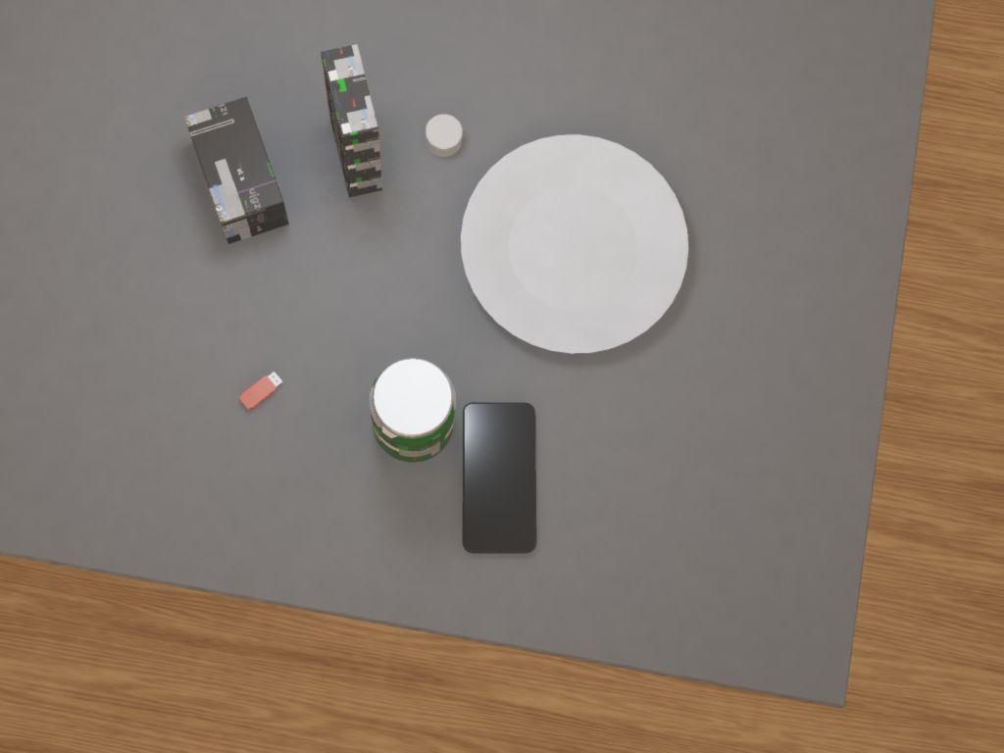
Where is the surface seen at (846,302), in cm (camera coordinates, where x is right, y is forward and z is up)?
(37.5, 187.6, 8.0)

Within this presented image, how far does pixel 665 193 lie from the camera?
1.87 metres

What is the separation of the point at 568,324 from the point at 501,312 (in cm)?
7.3

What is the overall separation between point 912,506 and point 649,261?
0.83 meters

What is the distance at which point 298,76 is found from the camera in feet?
6.25

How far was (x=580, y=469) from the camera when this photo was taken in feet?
5.97

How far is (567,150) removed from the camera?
74.05 inches

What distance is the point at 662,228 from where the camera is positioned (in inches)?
73.61

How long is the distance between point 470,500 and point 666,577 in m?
0.22

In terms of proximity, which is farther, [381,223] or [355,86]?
[381,223]

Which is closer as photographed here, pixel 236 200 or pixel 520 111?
pixel 236 200

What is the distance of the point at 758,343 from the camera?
73.25 inches

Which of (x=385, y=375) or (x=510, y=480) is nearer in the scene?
(x=385, y=375)

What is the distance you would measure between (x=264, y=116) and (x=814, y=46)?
620mm

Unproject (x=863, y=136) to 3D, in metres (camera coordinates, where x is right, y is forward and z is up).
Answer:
(0.402, 1.919, 0.267)

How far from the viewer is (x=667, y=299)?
1844mm

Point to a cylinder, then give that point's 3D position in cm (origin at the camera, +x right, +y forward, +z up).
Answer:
(443,135), at (-6.3, 186.8, 26.1)

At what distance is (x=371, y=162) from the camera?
1784 mm
